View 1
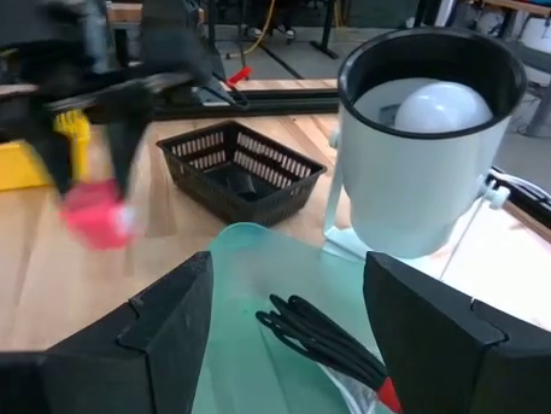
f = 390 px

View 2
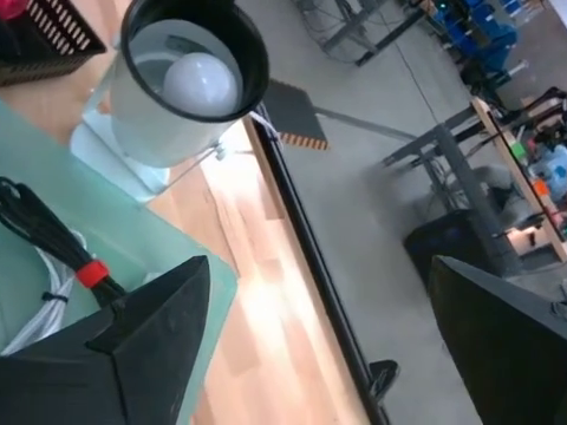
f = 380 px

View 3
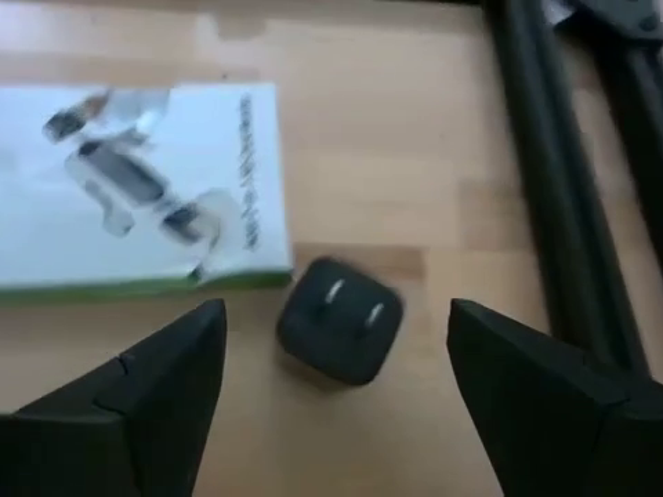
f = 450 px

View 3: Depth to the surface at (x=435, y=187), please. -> 201mm
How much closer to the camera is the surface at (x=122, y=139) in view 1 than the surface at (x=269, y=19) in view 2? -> 2512mm
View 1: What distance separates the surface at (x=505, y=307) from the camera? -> 350mm
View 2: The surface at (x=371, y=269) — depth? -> 2237mm
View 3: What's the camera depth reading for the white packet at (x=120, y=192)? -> 163mm
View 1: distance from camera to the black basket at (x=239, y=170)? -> 481mm
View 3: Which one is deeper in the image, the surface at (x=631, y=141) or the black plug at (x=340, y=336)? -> the surface at (x=631, y=141)
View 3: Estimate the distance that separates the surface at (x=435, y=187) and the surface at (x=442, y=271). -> 39mm
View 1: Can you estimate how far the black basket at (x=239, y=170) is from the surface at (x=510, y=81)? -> 305mm
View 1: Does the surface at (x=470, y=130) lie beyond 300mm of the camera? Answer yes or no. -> no
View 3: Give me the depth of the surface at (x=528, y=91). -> 212mm
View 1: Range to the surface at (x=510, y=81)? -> 240mm
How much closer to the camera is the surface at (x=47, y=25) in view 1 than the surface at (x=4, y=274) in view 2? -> 91mm
